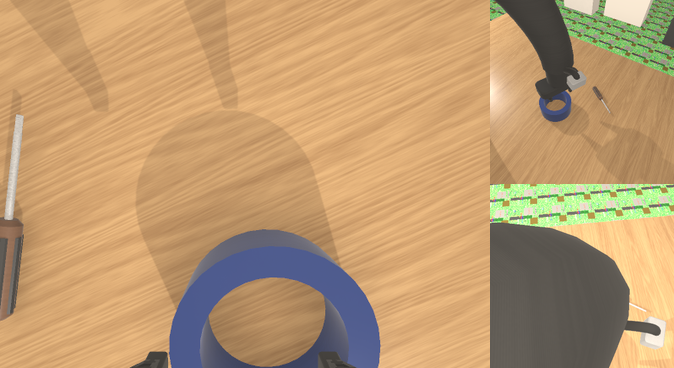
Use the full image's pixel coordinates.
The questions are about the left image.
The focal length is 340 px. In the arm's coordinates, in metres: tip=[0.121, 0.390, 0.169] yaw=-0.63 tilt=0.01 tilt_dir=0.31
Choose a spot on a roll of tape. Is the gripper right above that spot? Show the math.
Roll of tape: at (264, 262)
Spot straight below the gripper: (241, 294)
Error right in the picture ~ 0.012 m
Error up in the picture ~ 0.035 m
Picture right, in the arm's axes = (cos(yaw), sin(yaw)) = (cos(-0.63), sin(-0.63)) = (0.808, -0.589)
Picture up, in the arm's axes = (-sin(yaw), cos(yaw)) = (0.589, 0.808)
Move = error right * picture right + error up * picture up = 0.012 * (0.808, -0.589) + 0.035 * (0.589, 0.808) = (0.030, 0.021) m
New position = tip + move = (0.121, 0.390) + (0.030, 0.021) = (0.151, 0.411) m
Length of the move = sqrt(0.030**2 + 0.021**2) = 0.037 m
Lined up (within 0.02 m)? 0.037 >= 0.02, so no
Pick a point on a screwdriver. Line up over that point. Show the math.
Screwdriver: at (4, 248)
Spot straight below the gripper: (241, 294)
Error right in the picture ~ -0.141 m
Error up in the picture ~ 0.036 m
Picture right, in the arm's axes = (cos(yaw), sin(yaw)) = (cos(-0.63), sin(-0.63)) = (0.808, -0.589)
Picture up, in the arm's axes = (-sin(yaw), cos(yaw)) = (0.589, 0.808)
Move = error right * picture right + error up * picture up = -0.141 * (0.808, -0.589) + 0.036 * (0.589, 0.808) = (-0.093, 0.112) m
New position = tip + move = (0.121, 0.390) + (-0.093, 0.112) = (0.028, 0.502) m
Length of the move = sqrt((-0.093)**2 + 0.112**2) = 0.146 m
Already lined up (within 0.02 m)? 0.146 >= 0.02, so no
